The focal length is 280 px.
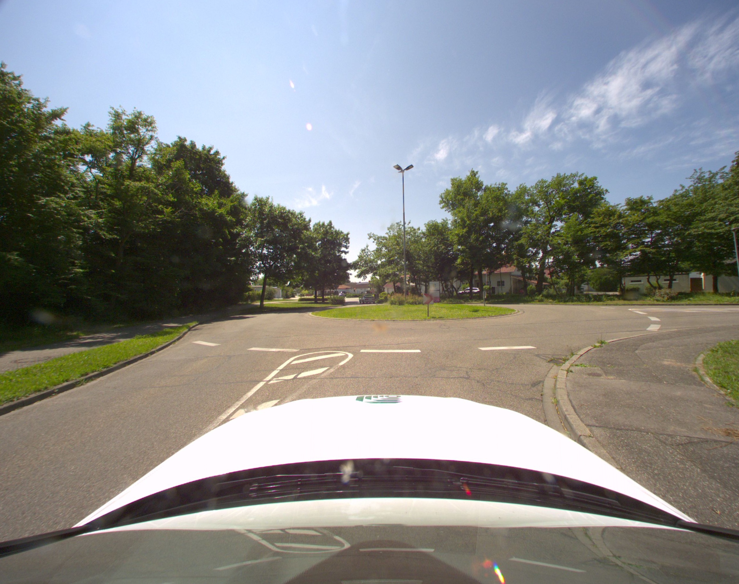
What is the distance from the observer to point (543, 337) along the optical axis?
8.28 metres

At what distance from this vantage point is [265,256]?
2449 cm

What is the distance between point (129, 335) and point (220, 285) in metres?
22.4

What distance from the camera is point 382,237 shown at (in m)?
43.4

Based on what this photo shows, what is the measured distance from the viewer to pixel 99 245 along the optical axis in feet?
50.1

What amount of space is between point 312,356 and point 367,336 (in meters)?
2.80

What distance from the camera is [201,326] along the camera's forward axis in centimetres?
1415

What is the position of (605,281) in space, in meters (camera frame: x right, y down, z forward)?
(49.27, -1.76, 59.00)

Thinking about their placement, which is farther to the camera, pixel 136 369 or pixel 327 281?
pixel 327 281

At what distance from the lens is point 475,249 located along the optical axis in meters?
29.7

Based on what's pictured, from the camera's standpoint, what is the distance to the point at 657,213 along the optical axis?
2491 centimetres

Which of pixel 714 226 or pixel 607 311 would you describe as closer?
pixel 607 311

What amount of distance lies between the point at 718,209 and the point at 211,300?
149ft

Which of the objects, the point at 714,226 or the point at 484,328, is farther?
the point at 714,226

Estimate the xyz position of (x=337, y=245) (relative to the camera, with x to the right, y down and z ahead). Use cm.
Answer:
(-566, -672, 4238)

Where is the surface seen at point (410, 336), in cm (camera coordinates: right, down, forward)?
(115, 146, 895)

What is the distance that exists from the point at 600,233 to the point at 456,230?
13356 mm

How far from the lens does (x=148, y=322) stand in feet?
50.9

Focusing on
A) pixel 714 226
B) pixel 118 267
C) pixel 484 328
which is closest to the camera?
pixel 484 328

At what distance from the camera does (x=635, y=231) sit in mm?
23405

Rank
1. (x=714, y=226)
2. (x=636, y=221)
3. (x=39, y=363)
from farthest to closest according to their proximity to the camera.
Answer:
(x=714, y=226) → (x=636, y=221) → (x=39, y=363)

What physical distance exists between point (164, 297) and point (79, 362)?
12.9 meters

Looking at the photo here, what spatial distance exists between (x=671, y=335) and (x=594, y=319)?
4.64m
